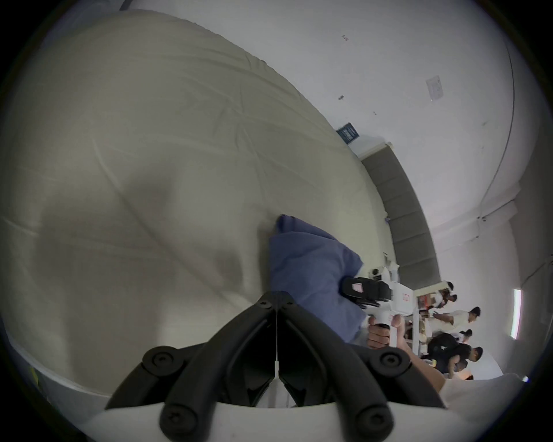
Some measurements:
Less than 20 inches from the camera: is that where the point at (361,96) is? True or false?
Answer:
False.
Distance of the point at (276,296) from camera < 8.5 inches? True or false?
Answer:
True.
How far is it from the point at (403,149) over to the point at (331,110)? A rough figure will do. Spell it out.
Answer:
Thirty-four inches.
